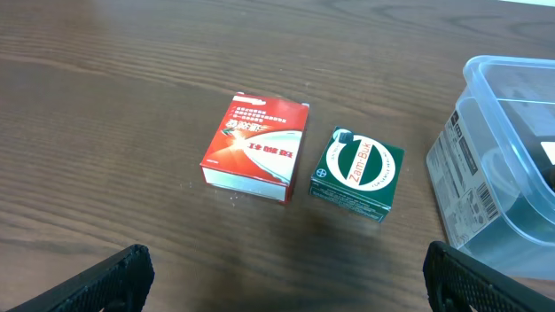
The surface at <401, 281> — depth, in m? I'd estimate 0.201 m.
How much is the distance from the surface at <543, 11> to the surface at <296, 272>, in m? Straight line: 0.597 m.
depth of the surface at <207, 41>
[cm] About 37.6 cm.
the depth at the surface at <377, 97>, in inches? Looks like 12.6 in.
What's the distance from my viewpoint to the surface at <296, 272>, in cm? About 20.3 cm from the camera.
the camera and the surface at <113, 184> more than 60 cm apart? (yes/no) no
